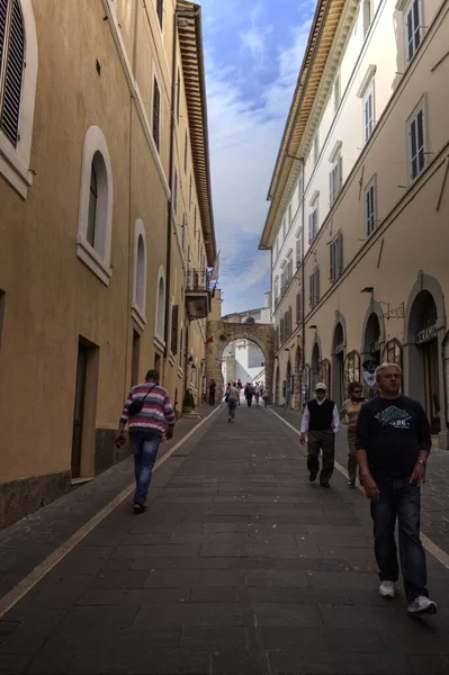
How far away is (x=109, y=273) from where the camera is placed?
32.8 feet

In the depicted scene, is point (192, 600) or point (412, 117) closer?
point (192, 600)

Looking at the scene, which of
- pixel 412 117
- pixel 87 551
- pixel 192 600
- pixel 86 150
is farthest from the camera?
pixel 412 117

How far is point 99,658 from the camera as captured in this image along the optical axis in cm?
322

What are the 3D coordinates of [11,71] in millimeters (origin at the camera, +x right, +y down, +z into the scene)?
(-2122, -2655, 6082)

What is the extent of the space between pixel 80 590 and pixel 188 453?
7.92 meters

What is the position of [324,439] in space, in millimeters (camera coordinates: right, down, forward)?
(1435, 1459, 8734)

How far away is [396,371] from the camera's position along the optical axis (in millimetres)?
4344

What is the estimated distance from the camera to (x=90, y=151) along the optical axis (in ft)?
28.7

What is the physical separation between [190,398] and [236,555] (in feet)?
67.3

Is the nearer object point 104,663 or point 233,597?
point 104,663

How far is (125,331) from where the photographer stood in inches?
456

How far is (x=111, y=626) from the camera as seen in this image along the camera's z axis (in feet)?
12.0

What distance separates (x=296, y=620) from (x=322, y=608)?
0.29m

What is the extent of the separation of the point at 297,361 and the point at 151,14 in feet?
72.2

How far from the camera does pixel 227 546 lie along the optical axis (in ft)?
17.9

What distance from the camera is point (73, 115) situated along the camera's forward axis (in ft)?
26.2

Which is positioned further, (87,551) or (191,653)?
(87,551)

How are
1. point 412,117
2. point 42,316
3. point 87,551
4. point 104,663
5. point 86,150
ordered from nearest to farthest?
point 104,663
point 87,551
point 42,316
point 86,150
point 412,117

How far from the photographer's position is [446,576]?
4.75m

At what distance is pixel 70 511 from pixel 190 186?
2236 centimetres

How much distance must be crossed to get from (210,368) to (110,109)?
122ft

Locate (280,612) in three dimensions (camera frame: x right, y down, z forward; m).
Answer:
(0.36, 1.75, 3.88)
